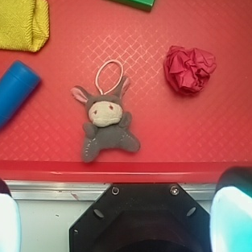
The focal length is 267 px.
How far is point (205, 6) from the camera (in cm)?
31.7
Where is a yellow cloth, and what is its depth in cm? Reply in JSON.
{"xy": [12, 10], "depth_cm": 31.0}
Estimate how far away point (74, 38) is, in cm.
31.7
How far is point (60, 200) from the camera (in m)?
0.31
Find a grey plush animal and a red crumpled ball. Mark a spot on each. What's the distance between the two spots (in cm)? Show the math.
Grey plush animal: pixel (106, 117), depth ≈ 28.5 cm
Red crumpled ball: pixel (189, 68), depth ≈ 28.1 cm
Gap across the image ≈ 10.2 cm
Depth gap = 28.5 - 28.1 = 0.4 cm
Distance = √(gap across the image² + depth gap²) = √(10.2² + 0.4²) = 10.2 cm
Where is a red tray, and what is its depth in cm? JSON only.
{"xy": [240, 125], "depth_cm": 30.4}
